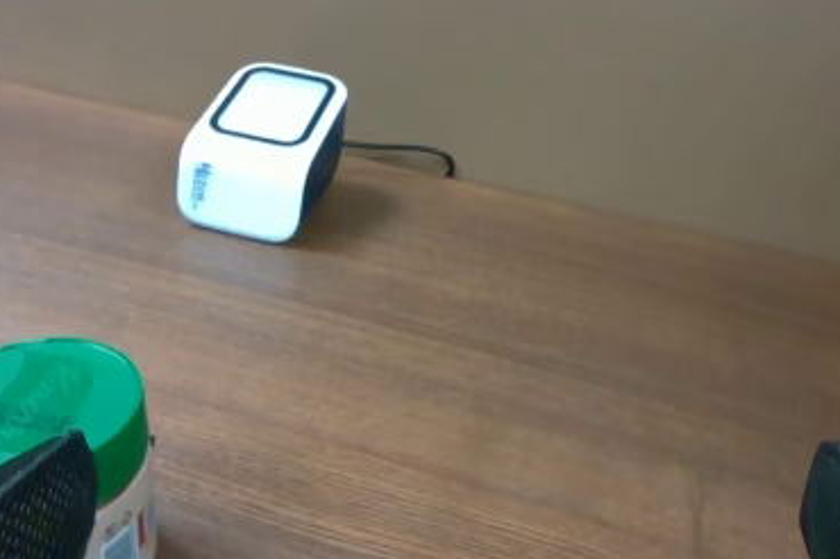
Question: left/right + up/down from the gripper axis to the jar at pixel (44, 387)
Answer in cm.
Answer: 13.2 centimetres left, 8.1 centimetres down

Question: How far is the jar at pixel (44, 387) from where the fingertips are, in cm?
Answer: around 19.4 centimetres

